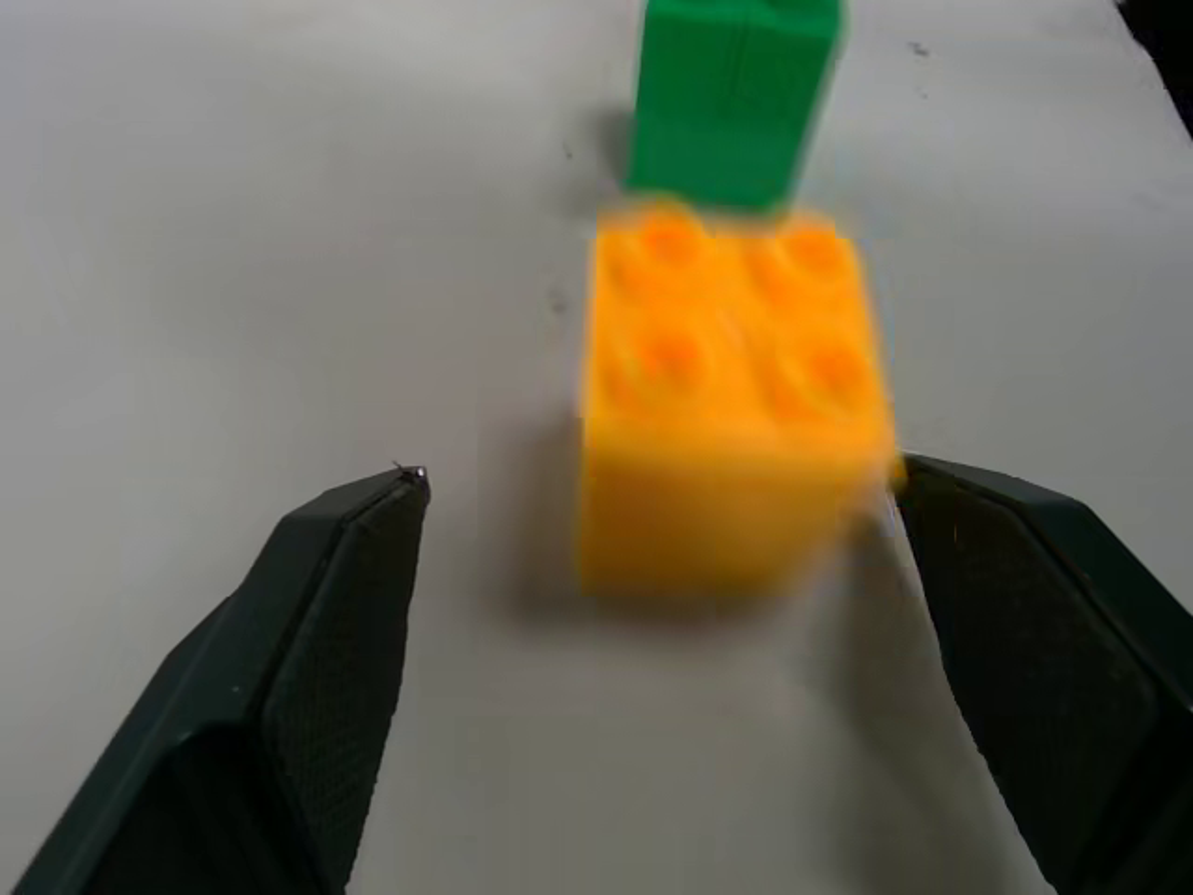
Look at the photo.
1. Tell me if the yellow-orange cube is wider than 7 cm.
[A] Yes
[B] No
[B]
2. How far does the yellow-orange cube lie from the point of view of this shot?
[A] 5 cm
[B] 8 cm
[B]
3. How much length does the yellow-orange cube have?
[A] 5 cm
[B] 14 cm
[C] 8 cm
[A]
